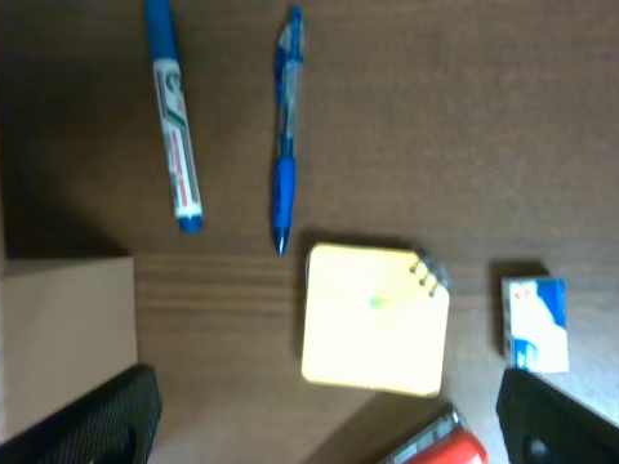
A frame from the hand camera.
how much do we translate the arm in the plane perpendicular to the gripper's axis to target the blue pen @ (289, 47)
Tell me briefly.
Jog 2.5 cm to the left and 6.8 cm up.
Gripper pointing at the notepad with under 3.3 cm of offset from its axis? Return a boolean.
False
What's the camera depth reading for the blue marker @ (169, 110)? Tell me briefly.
Depth: 24.4 cm.
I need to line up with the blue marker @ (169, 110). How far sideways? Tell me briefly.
About 9.5 cm to the left.
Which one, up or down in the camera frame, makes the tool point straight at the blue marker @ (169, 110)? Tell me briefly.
Camera frame says up.
